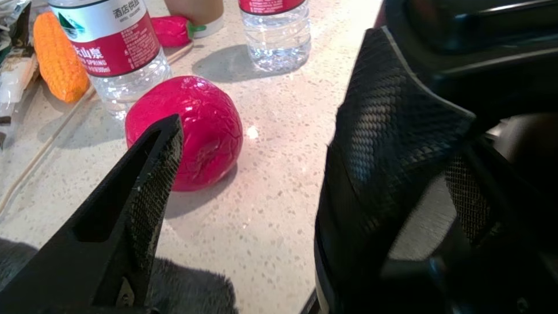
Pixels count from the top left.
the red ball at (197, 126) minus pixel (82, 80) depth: -13 cm
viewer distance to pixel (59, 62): 36 cm
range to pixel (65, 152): 32 cm
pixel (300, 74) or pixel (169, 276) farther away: pixel (300, 74)
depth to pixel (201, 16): 42 cm
